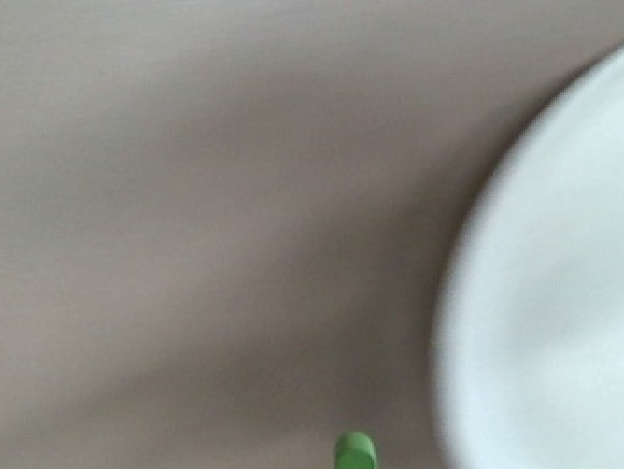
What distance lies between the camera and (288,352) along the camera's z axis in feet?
0.729

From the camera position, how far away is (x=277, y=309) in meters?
0.219

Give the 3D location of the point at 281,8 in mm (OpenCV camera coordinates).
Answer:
(-8, -60, 198)

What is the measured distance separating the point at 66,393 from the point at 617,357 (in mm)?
173

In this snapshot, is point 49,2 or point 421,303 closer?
point 49,2

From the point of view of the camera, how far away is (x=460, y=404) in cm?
20.3

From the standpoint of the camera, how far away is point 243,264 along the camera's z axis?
21.5 cm

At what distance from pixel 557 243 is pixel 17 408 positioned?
172 millimetres

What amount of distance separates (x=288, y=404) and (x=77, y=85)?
0.111 m

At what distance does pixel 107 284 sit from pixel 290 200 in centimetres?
5.9

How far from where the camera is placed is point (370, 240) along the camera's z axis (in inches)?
8.40

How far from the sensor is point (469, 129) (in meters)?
0.206

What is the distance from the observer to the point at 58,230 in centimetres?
21.2

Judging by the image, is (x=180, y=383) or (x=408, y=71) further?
(x=180, y=383)

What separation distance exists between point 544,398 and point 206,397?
0.352 ft

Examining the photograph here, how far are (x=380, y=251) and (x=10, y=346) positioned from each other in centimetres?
11.4

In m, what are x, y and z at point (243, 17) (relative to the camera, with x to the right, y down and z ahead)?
(-0.018, -0.057, 0.199)

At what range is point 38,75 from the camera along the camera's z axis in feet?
0.663

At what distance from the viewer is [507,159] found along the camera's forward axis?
0.208 meters

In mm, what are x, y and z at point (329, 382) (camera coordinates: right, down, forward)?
(6, 46, 225)

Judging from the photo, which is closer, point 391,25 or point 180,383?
point 391,25
